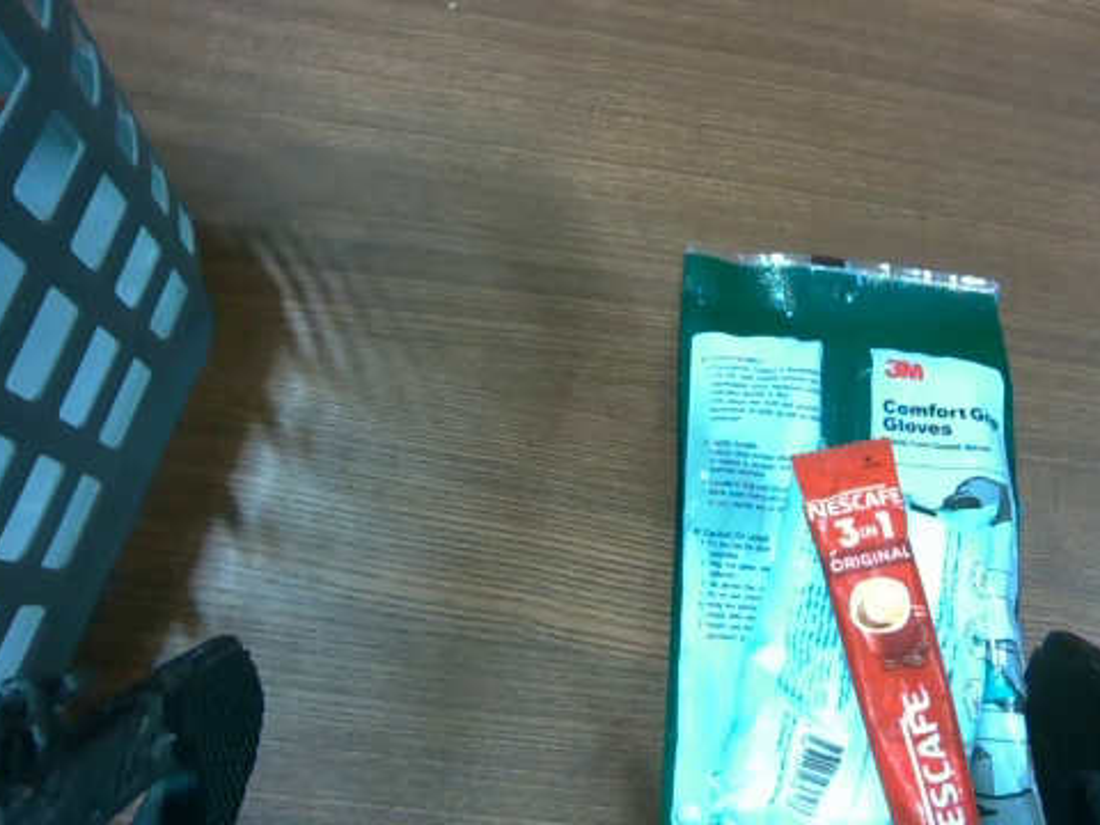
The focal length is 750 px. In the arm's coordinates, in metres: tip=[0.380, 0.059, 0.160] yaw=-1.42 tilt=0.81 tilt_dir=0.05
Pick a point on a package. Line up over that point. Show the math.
Package: pixel (842, 354)
Going straight down, the gripper lands at: (596, 682)
Gap right in the image ~ 0.092 m
Gap up in the image ~ 0.122 m
Image right, in the arm's axes = (cos(yaw), sin(yaw)) = (cos(-1.42), sin(-1.42)) = (0.150, -0.989)
Image up, in the arm's axes = (-sin(yaw), cos(yaw)) = (0.989, 0.150)
Move = gap right * image right + gap up * image up = 0.092 * (0.150, -0.989) + 0.122 * (0.989, 0.150) = (0.134, -0.073) m
Target = tip + move = (0.380, 0.059) + (0.134, -0.073) = (0.514, -0.014) m
Length of the move = sqrt(0.134**2 + (-0.073)**2) = 0.153 m
Lined up before the move (within 0.02 m)? 0.153 >= 0.02, so no
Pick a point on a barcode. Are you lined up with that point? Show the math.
Barcode: pixel (821, 755)
Going straight down, the gripper lands at: (596, 682)
Gap right in the image ~ 0.067 m
Gap up in the image ~ -0.020 m
Image right, in the arm's axes = (cos(yaw), sin(yaw)) = (cos(-1.42), sin(-1.42)) = (0.150, -0.989)
Image up, in the arm's axes = (-sin(yaw), cos(yaw)) = (0.989, 0.150)
Move = gap right * image right + gap up * image up = 0.067 * (0.150, -0.989) + (-0.020) * (0.989, 0.150) = (-0.010, -0.069) m
Target = tip + move = (0.380, 0.059) + (-0.010, -0.069) = (0.370, -0.010) m
Length of the move = sqrt((-0.010)**2 + (-0.069)**2) = 0.070 m
Lined up (within 0.02 m)? 0.070 >= 0.02, so no
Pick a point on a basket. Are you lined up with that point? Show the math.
Basket: pixel (63, 310)
Going straight down, the gripper lands at: (596, 682)
Gap right in the image ~ -0.136 m
Gap up in the image ~ 0.083 m
Image right, in the arm's axes = (cos(yaw), sin(yaw)) = (cos(-1.42), sin(-1.42)) = (0.150, -0.989)
Image up, in the arm's axes = (-sin(yaw), cos(yaw)) = (0.989, 0.150)
Move = gap right * image right + gap up * image up = -0.136 * (0.150, -0.989) + 0.083 * (0.989, 0.150) = (0.062, 0.147) m
Target = tip + move = (0.380, 0.059) + (0.062, 0.147) = (0.442, 0.206) m
Length of the move = sqrt(0.062**2 + 0.147**2) = 0.160 m
Lined up (within 0.02 m)? 0.160 >= 0.02, so no
